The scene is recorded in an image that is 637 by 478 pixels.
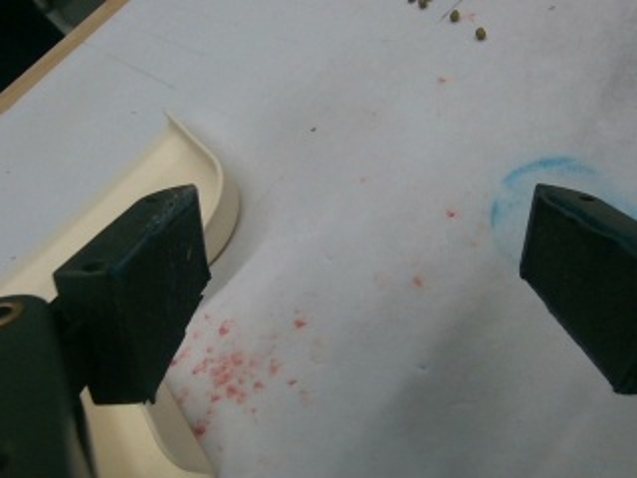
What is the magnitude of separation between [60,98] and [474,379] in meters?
0.346

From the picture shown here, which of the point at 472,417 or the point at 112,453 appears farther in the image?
the point at 112,453

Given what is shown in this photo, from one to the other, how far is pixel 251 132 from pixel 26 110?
0.740ft

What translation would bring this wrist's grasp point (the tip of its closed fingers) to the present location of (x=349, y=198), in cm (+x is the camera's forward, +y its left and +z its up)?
(7.4, -0.2, 1.3)

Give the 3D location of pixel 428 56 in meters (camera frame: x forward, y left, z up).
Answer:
(0.204, -0.053, 0.087)

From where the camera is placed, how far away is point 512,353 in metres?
0.128

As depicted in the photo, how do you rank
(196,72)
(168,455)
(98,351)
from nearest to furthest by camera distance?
(98,351), (168,455), (196,72)

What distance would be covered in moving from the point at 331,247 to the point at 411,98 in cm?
8.1

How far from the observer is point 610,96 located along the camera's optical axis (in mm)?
157

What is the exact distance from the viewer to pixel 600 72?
6.44 inches

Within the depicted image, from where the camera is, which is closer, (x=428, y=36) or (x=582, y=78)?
(x=582, y=78)

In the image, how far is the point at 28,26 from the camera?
1.416 m

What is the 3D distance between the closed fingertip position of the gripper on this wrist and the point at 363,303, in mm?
56

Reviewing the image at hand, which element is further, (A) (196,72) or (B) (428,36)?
(A) (196,72)

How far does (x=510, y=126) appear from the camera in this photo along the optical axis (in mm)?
167

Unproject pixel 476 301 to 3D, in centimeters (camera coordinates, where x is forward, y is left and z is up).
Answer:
(14.0, -5.2, -2.1)

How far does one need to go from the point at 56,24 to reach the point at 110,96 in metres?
1.443

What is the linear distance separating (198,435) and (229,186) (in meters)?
0.100

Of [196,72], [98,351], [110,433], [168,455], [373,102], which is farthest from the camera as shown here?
[196,72]

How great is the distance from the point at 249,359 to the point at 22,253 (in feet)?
0.555

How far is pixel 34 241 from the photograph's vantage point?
0.252 m

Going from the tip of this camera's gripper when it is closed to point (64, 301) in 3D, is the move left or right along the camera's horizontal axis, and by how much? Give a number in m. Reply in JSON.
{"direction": "left", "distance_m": 0.053}

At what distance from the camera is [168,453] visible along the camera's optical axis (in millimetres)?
148

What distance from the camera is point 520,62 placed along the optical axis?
18.1 cm

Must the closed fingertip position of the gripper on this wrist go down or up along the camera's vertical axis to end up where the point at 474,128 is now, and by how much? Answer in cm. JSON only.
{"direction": "up", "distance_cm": 4.1}

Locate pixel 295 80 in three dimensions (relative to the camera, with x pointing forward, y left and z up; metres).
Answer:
(0.235, 0.012, 0.086)

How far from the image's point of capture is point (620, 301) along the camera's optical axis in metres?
0.073
